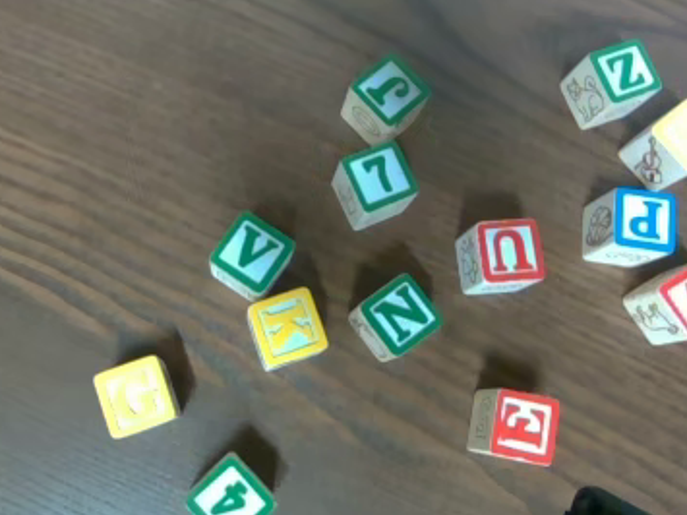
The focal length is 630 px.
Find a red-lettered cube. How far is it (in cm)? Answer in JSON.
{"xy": [513, 426], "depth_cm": 28.3}
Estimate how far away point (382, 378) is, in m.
0.315
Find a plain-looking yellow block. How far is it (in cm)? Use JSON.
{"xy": [130, 386], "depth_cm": 28.2}
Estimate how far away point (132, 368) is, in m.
0.283
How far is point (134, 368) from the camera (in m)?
0.283
